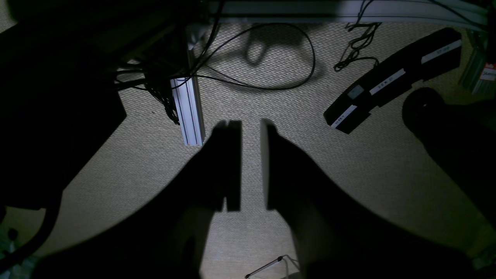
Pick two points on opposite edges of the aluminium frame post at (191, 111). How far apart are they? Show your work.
True size ~ 7.7 cm
Endpoints: (177, 114), (201, 110)
Apparent size = sqrt((201 - 177)**2 + (114 - 110)**2) = 24 px
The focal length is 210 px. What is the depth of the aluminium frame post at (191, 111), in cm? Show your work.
Depth = focal length * true size / apparent size = 210 * 7.7 / 24 = 67.4 cm
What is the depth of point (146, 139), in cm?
79.1
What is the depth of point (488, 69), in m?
0.54
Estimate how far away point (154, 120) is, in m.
0.74
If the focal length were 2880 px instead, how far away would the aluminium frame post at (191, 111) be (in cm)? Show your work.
Depth = focal length * true size / apparent size = 2880 * 7.7 / 24 = 924.0 cm
